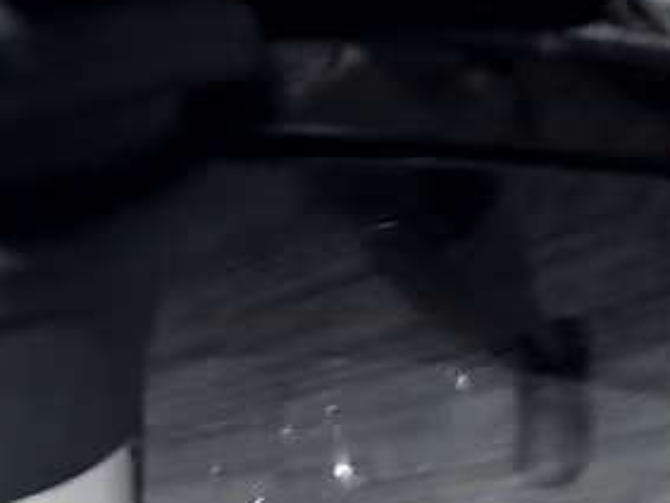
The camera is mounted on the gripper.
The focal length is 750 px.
Query: Checking: how far is the surface at 151,277 from my camera right now? [mm]
Result: 70 mm
Query: Checking: how far is the surface at 644,44 from my camera right now? [mm]
Result: 83 mm
Query: Checking: how far is the surface at 561,494 from my camera right now? [mm]
Result: 160 mm
